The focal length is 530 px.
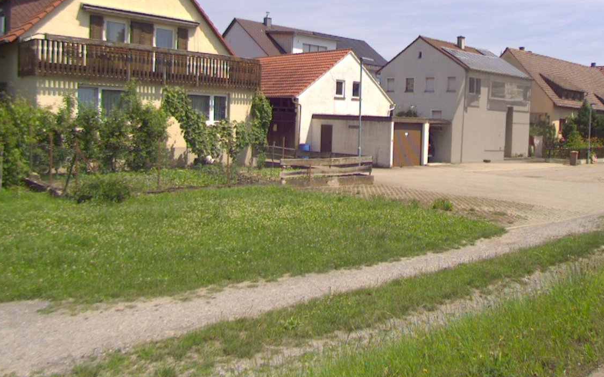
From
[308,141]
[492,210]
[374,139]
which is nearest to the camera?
[492,210]

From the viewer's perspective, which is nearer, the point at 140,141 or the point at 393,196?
the point at 393,196

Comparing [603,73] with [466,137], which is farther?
[603,73]

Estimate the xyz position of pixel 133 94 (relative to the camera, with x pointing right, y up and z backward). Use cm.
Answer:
(-595, 321, -1895)

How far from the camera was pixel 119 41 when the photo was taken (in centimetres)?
2167

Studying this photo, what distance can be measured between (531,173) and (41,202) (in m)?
22.4

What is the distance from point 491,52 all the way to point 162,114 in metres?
38.0

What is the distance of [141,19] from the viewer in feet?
71.9

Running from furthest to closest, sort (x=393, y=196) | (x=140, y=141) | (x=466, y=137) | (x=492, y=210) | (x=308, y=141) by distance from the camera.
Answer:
(x=466, y=137) > (x=308, y=141) > (x=140, y=141) > (x=393, y=196) > (x=492, y=210)

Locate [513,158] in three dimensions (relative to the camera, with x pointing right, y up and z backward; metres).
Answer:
(15.03, 2.01, -37.32)

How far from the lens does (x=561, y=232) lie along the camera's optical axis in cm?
1023

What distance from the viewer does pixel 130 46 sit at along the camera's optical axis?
1920cm

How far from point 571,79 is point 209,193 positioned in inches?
2215

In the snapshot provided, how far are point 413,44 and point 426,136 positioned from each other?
60.1 ft

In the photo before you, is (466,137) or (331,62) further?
(466,137)

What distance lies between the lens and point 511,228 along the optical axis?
10447 mm

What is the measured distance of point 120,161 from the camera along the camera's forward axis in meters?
20.1

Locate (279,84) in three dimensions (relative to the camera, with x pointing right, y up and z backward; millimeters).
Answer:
(-1377, 6114, -32323)

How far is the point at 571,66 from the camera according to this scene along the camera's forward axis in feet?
204

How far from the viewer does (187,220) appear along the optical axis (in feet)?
31.9

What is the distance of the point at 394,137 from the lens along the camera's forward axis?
26.8 m

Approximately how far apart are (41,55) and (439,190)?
49.0 feet

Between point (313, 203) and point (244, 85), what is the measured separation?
11936 mm
